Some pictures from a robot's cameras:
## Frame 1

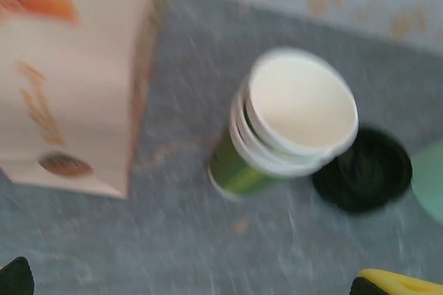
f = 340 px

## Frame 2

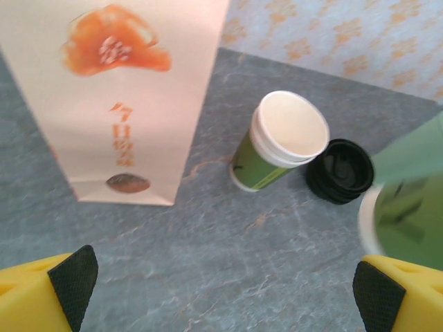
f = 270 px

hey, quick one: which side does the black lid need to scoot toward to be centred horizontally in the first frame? left
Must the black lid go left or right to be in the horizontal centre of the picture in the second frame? left
